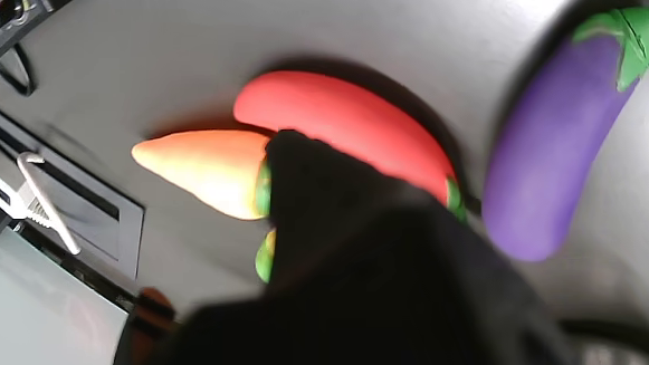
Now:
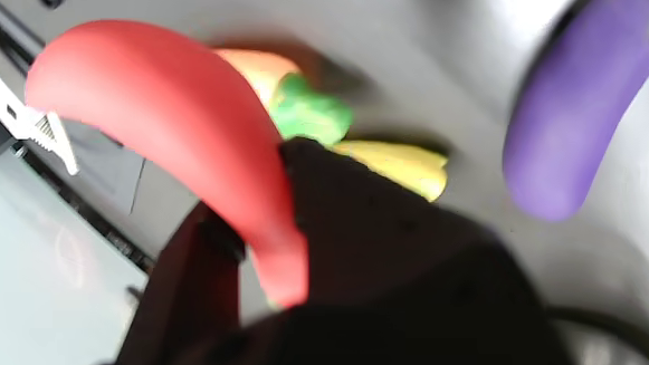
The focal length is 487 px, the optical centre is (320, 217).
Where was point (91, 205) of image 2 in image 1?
[95, 272]
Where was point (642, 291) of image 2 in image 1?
[635, 297]
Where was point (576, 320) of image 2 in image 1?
[576, 330]
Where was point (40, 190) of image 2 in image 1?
[44, 263]
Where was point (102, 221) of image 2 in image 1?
[109, 286]
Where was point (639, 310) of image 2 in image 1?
[634, 313]
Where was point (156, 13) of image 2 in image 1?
[131, 97]
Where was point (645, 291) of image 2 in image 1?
[637, 297]
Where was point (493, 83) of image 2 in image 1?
[466, 135]
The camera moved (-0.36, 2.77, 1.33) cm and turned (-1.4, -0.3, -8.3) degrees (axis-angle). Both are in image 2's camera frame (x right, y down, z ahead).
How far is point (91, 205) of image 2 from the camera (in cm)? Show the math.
In image 1: (95, 272)
Lens distortion: too large to triangulate
Depth by eye ≈ 51.4 cm
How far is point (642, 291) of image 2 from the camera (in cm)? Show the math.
In image 1: (635, 297)
Lens distortion: too large to triangulate
Depth by eye ≈ 23.0 cm
